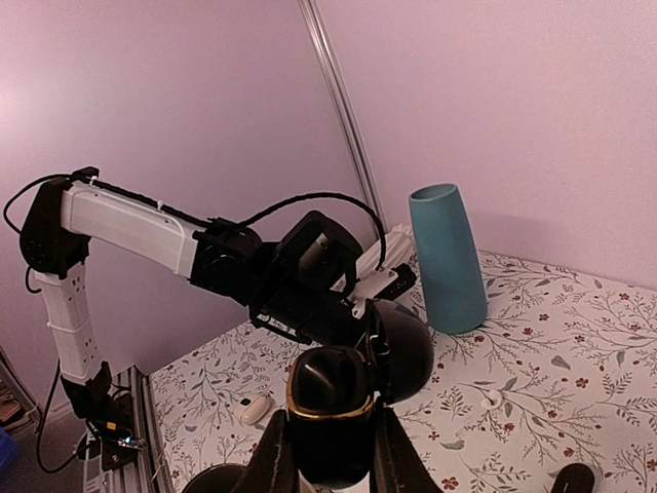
Which lies at the greater depth: pixel (357, 163) or pixel (94, 389)?

pixel (357, 163)

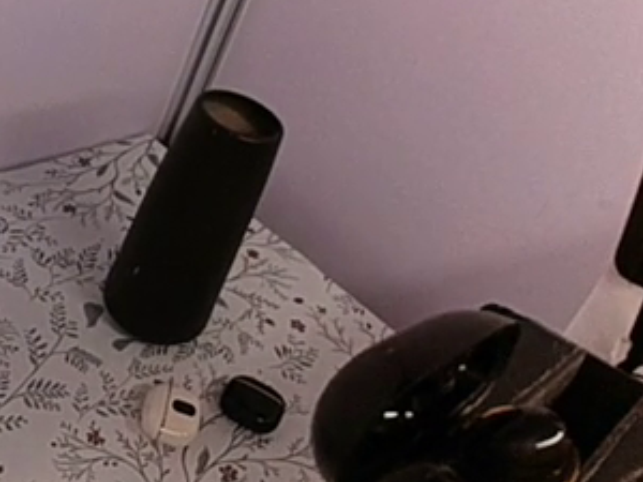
Which lies at the greater depth: pixel (384, 112) or pixel (78, 455)?

pixel (384, 112)

